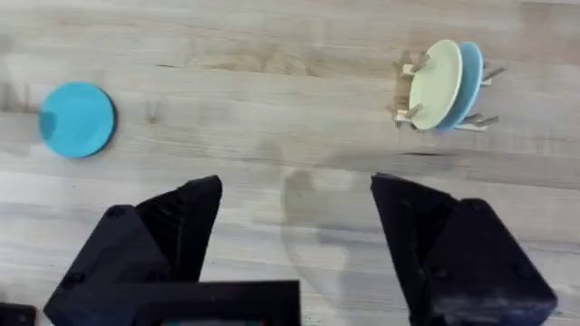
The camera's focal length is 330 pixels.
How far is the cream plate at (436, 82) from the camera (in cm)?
39.7
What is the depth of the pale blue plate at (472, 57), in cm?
38.4
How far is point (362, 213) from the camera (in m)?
0.488
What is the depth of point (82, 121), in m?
0.503
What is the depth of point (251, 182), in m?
0.495
